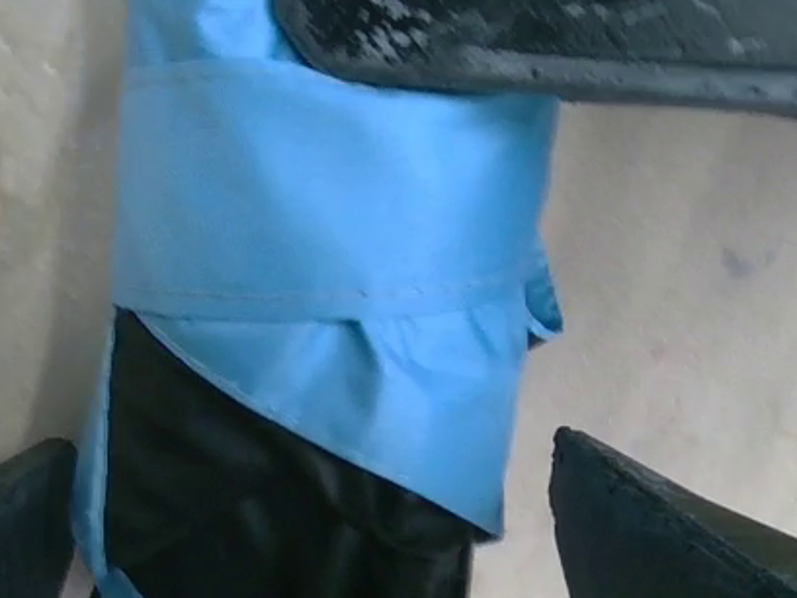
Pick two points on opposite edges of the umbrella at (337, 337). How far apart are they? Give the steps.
Real size ≈ 5.9 cm
Endpoints: (112, 313), (524, 357)
Apparent size = sqrt((524 - 112)^2 + (357 - 313)^2) = 414 px
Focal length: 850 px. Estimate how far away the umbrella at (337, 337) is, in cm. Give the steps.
Distance from the camera = focal length * real size / apparent size = 850 * 5.9 / 414 = 12.1 cm
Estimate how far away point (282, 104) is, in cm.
10.4
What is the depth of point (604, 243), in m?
0.191
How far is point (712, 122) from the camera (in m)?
0.193
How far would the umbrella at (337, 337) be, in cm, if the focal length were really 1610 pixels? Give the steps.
Distance from the camera = focal length * real size / apparent size = 1610 * 5.9 / 414 = 22.9 cm
